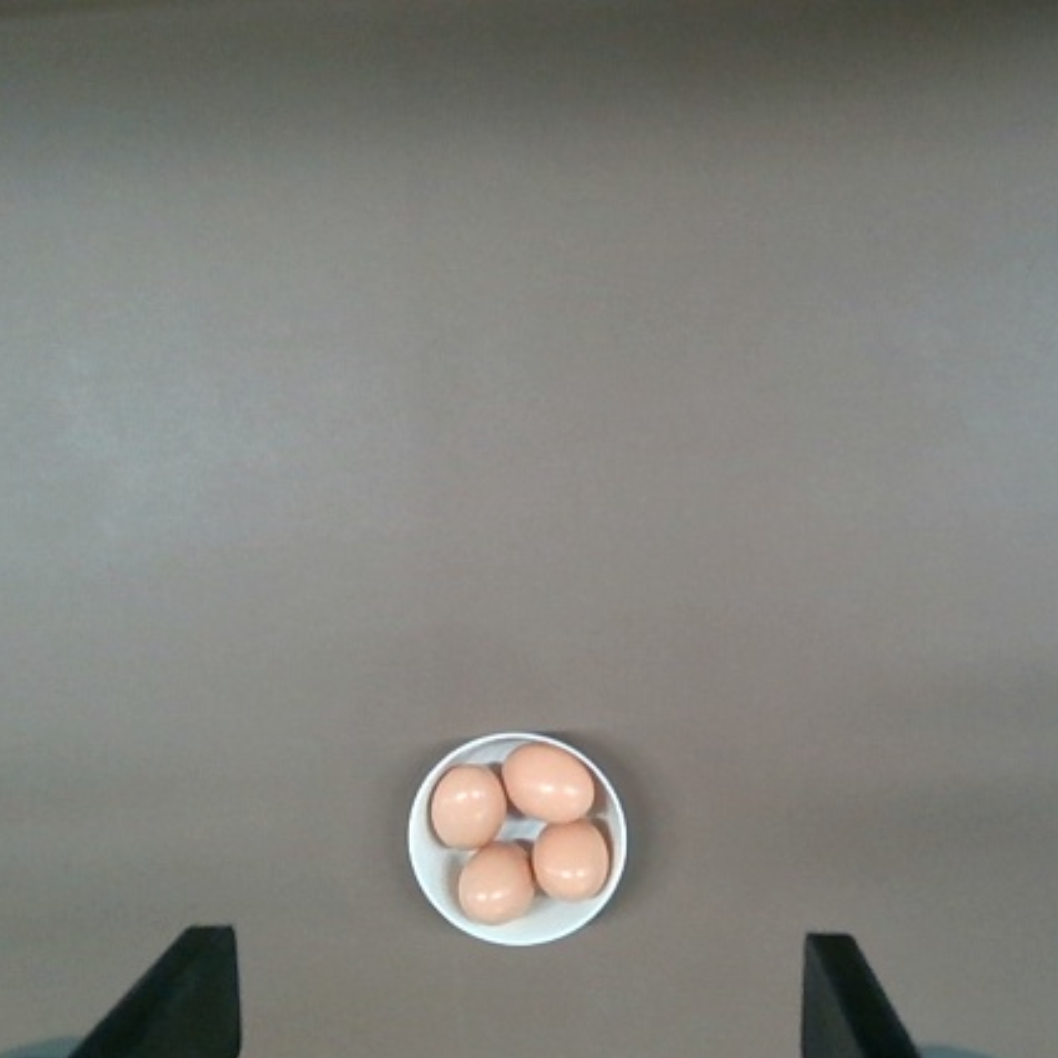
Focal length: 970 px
[request] What's the actual width across the topmost egg at (550, 787)?
[reply] Probably around 48 mm.
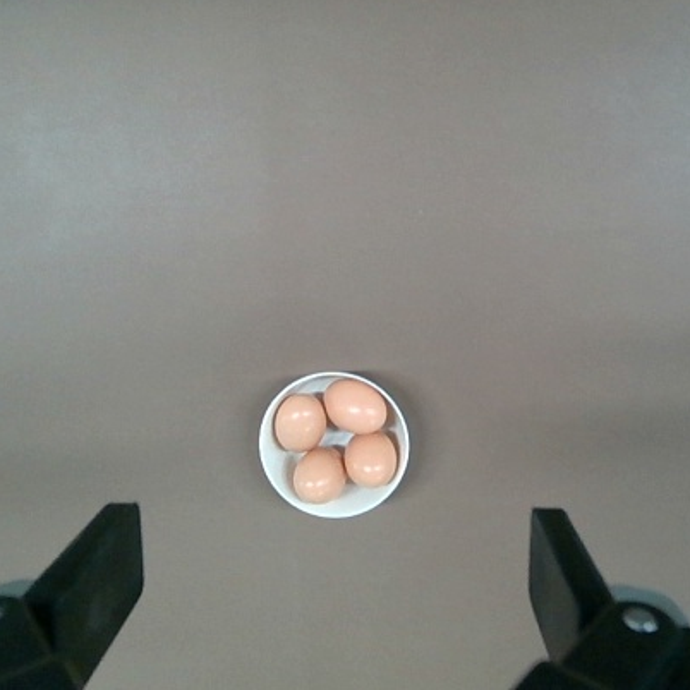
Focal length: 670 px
[request] What's the actual width across the egg at (356, 407)?
[reply] Probably around 48 mm.
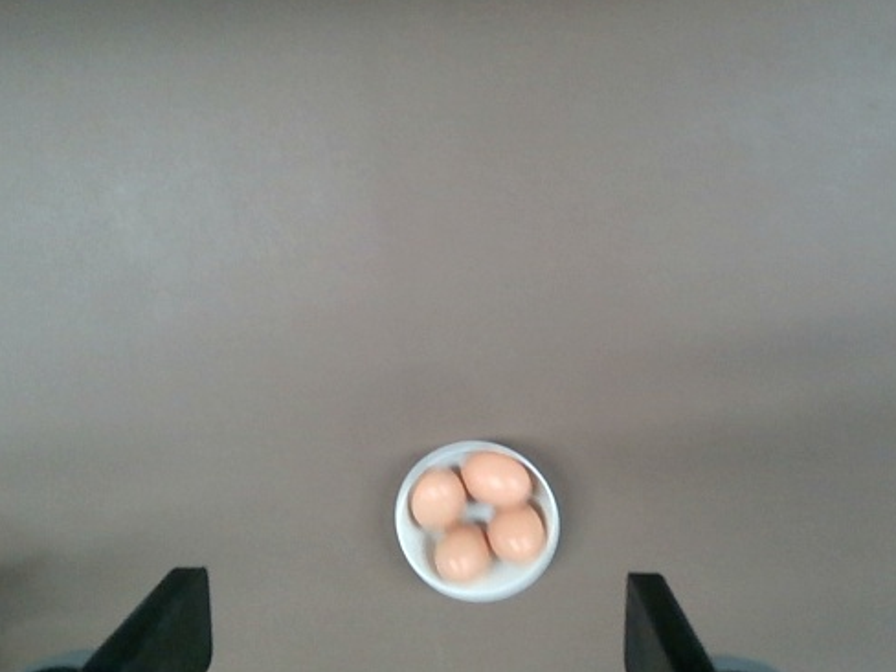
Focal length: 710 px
[request] What's the actual width across the smooth orange-brown egg at (516, 537)?
[reply] Probably around 40 mm.
